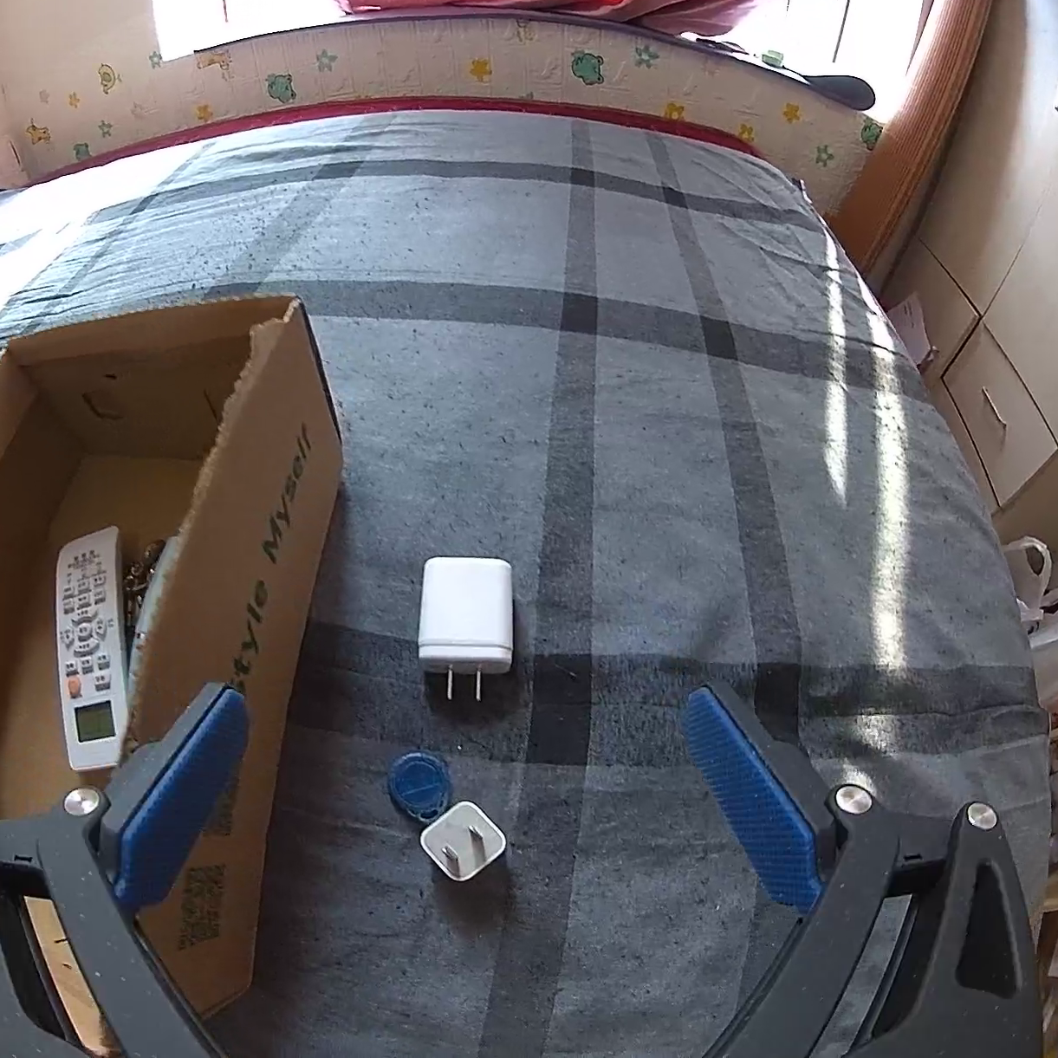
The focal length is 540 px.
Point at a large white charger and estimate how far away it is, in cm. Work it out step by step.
Pixel: (468, 615)
Opposite edges: (465, 675), (467, 557)
Size in the image = √((467 − 465)² + (675 − 557)²) = 118 px
True size ≈ 5.5 cm
Distance from the camera = focal length × true size / size in the image = 540 × 5.5 / 118 = 25.2 cm
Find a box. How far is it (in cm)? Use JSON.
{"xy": [273, 589], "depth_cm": 21.0}
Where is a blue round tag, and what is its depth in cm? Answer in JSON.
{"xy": [418, 784], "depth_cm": 21.2}
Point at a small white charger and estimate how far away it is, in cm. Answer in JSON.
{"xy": [465, 840], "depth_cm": 18.3}
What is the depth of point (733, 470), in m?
0.306
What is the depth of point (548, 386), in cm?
34.4
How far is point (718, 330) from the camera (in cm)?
38.5
